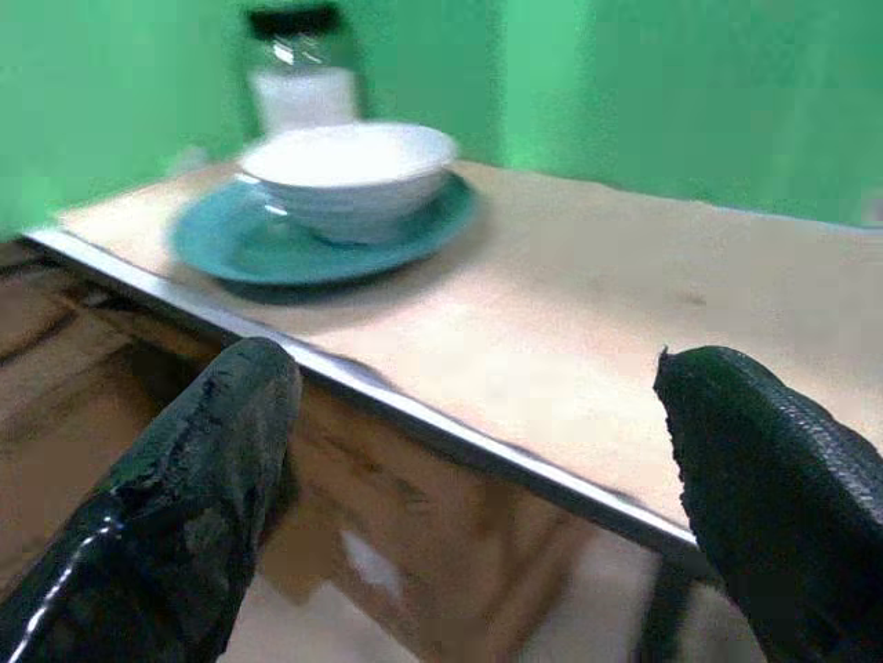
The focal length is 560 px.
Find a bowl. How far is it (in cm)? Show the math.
Location: (373, 185)
Edge pixels: (258, 183), (444, 183)
Size in pixels = 444 - 258 = 186 px
Real size ≈ 12.4 cm
Distance from the camera = focal length × real size / size in pixels = 560 × 12.4 / 186 = 37.3 cm
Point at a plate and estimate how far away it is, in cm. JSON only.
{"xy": [231, 235], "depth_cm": 41.1}
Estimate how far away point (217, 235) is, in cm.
40.5
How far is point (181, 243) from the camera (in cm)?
36.8
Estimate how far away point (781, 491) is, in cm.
6.7
